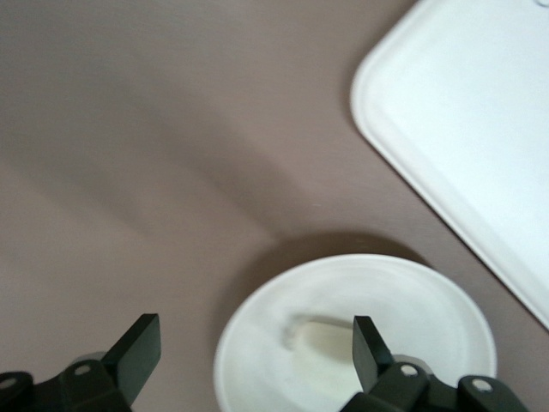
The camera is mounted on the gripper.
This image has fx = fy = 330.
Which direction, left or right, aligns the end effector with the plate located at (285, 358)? right
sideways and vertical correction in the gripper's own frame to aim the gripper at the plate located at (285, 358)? 1.7 centimetres right, 6.4 centimetres down
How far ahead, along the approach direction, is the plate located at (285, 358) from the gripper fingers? ~9.4 centimetres
